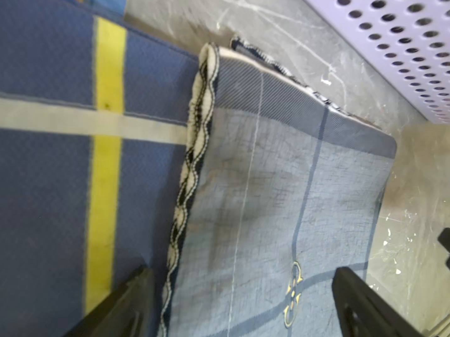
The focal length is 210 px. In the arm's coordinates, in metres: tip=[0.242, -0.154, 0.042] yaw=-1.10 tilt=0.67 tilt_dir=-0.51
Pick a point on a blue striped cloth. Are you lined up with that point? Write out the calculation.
Blue striped cloth: pixel (19, 188)
Spot straight below the gripper: (224, 261)
Offset right in the image ≈ -0.073 m
Offset up in the image ≈ 0.045 m
Image right, in the arm's axes = (cos(yaw), sin(yaw)) = (cos(-1.10), sin(-1.10)) = (0.454, -0.891)
Image up, in the arm's axes = (-sin(yaw), cos(yaw)) = (0.891, 0.454)
Move = offset right · image right + offset up · image up = -0.073 · (0.454, -0.891) + 0.045 · (0.891, 0.454) = (0.007, 0.085) m
Goal = tip + move = (0.242, -0.154) + (0.007, 0.085) = (0.249, -0.069) m
Length of the move = √(0.007² + 0.085²) = 0.085 m
Lined up (within 0.02 m)? 0.085 ≥ 0.02, so no
